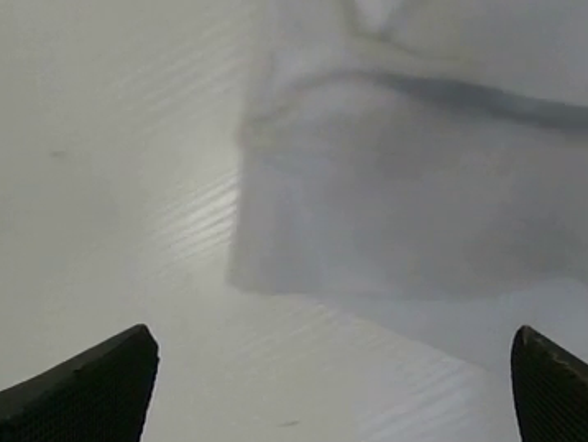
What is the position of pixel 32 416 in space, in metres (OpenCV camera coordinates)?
(-0.038, 0.028, 0.095)

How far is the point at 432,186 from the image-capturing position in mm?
283

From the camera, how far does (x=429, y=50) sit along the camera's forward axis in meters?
0.27

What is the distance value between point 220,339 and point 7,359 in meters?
0.12

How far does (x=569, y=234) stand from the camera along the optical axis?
0.903 ft

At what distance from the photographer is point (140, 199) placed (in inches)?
12.25

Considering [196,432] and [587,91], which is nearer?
[587,91]

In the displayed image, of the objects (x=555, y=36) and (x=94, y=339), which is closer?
(x=555, y=36)

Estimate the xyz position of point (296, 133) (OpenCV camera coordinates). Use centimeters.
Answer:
(0.2, -3.8, 29.0)

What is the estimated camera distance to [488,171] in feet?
0.91

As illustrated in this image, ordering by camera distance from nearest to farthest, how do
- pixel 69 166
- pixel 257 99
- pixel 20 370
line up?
pixel 257 99 → pixel 69 166 → pixel 20 370

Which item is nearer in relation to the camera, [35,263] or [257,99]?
[257,99]

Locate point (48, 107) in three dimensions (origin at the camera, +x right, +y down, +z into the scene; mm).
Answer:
(-112, -51, 310)

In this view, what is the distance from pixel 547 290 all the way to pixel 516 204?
42 mm

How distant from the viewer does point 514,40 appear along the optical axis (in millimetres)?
264

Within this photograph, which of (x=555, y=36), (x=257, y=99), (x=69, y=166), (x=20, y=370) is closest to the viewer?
(x=555, y=36)

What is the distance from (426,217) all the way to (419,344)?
61 mm

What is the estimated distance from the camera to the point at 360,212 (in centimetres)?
29.2

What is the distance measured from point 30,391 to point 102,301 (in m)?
0.23

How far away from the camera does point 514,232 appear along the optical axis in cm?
28.0

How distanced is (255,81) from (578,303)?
0.18 metres

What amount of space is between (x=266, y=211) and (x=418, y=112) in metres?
0.08

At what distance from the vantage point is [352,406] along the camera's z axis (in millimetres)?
314
